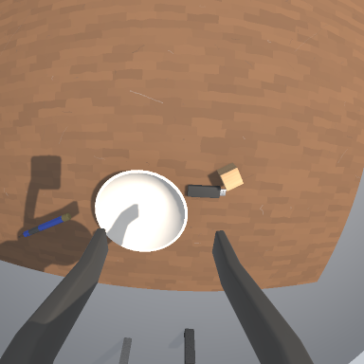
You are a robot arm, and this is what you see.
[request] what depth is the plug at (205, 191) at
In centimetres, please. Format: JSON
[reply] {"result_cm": 24.8}
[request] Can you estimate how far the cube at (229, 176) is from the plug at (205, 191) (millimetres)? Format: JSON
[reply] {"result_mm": 36}
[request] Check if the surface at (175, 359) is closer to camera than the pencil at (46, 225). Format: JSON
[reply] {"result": false}
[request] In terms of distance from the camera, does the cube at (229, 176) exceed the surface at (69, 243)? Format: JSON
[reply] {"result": false}
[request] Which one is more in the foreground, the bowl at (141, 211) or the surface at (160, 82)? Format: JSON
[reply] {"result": "surface at (160, 82)"}
